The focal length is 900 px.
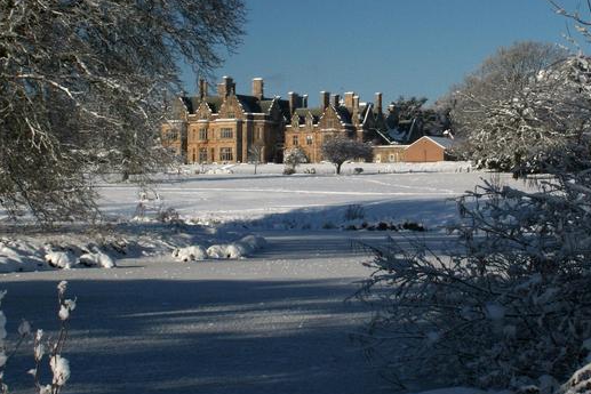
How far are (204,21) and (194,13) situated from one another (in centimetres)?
21

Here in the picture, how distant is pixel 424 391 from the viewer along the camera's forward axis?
5507 mm

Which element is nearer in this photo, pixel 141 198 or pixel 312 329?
pixel 312 329

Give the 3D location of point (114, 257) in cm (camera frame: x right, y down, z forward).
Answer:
(-290, 98, 1477)

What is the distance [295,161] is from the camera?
61.3 meters

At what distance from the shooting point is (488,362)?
5.31 m

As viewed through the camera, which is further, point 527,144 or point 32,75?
point 32,75

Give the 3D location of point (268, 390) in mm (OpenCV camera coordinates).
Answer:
(-167, 1202, 5639)

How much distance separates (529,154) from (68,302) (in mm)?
4189

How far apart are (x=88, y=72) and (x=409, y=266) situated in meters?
7.37

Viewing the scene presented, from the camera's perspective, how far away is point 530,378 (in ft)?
17.4

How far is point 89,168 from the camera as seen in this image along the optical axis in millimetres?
14988

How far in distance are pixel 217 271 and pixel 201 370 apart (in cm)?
662

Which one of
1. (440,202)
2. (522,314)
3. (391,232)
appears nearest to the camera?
(522,314)

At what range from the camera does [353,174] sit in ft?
167

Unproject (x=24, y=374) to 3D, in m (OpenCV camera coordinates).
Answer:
(-1.73, 1.14, 5.94)

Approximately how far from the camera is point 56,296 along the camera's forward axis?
944 centimetres

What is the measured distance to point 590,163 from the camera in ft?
17.9

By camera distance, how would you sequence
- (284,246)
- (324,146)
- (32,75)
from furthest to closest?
(324,146) > (284,246) > (32,75)

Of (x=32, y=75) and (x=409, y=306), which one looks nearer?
(x=409, y=306)

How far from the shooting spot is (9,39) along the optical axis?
38.0 feet

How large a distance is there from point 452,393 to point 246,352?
200 cm

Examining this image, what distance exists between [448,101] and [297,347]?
64.5m
